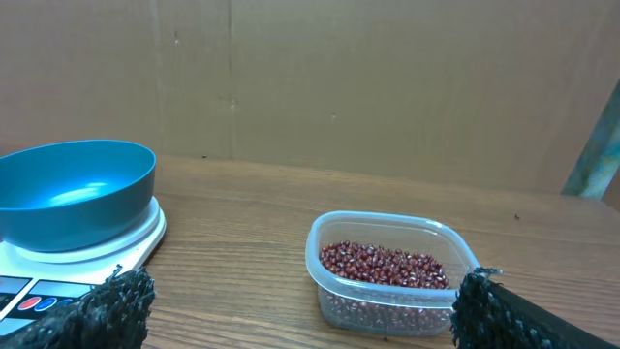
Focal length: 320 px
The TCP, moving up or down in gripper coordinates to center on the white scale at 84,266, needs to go 144 millimetres down.
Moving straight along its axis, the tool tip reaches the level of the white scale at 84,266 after 172 millimetres.
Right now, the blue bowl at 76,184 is 423 millimetres from the gripper tips.
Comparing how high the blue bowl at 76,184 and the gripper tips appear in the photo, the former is higher.
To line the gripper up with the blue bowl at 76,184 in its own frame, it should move 297 millimetres left and 107 millimetres down.
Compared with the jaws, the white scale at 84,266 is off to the left.
